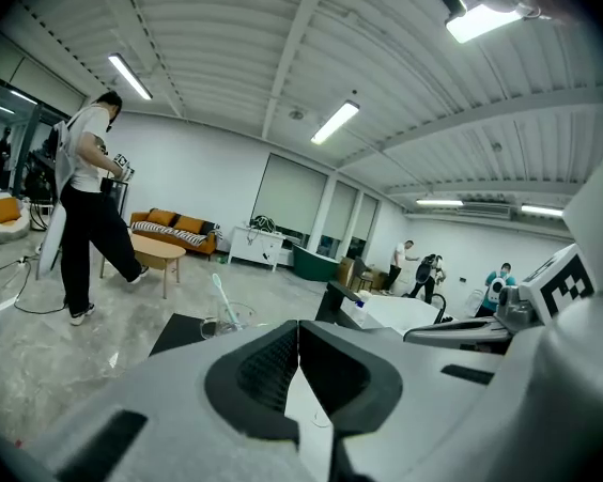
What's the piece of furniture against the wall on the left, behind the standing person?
It's a sofa.
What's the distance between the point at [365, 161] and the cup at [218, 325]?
I'd say 4.01 meters.
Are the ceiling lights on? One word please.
Yes
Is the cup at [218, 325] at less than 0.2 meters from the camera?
no
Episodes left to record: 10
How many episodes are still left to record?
There are 10 episodes left to record.
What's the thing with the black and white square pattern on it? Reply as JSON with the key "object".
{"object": "white panel with a fiducial marker"}
